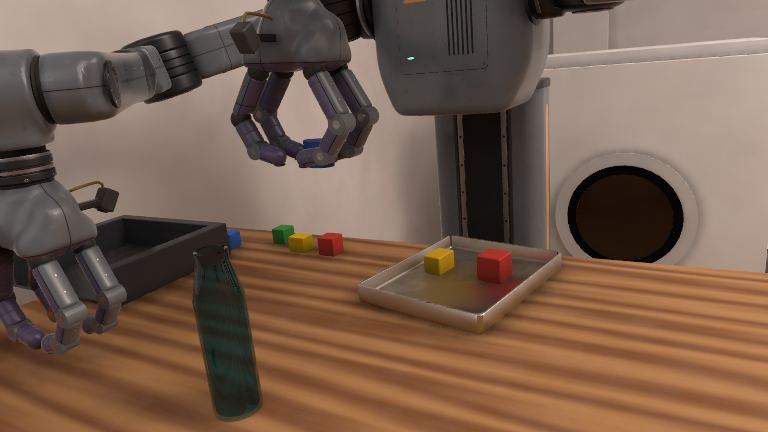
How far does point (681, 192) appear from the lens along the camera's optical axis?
68.30 inches

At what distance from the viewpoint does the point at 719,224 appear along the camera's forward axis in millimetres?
1728

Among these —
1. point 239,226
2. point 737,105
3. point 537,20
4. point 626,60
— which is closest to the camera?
point 537,20

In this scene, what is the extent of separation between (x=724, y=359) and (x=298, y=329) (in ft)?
1.418

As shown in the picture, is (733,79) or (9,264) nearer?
(9,264)

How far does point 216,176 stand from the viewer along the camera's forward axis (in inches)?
56.55

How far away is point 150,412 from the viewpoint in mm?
501

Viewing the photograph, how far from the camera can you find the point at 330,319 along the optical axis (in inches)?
25.77

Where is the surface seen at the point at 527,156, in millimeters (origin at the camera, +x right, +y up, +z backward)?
(291, 121, -1113)

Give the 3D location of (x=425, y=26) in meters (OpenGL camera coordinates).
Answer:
(0.070, 0.322, -0.932)

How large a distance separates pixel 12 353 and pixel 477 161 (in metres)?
0.865

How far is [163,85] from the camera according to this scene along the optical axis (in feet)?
2.723

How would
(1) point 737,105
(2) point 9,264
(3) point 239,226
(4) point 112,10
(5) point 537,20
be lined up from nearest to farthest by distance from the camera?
1. (2) point 9,264
2. (5) point 537,20
3. (4) point 112,10
4. (3) point 239,226
5. (1) point 737,105

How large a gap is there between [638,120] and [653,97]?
8.1cm

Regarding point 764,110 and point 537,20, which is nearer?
point 537,20

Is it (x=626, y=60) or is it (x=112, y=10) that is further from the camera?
(x=626, y=60)

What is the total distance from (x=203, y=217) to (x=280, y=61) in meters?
0.939

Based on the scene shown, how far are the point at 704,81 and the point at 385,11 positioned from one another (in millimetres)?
1167

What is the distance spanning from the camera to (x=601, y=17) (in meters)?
2.881

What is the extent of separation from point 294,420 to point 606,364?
290mm

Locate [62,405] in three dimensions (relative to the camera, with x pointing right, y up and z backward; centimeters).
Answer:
(-30.7, -18.1, -52.5)

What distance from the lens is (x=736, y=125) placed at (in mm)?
1634

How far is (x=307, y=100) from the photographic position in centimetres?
176.1
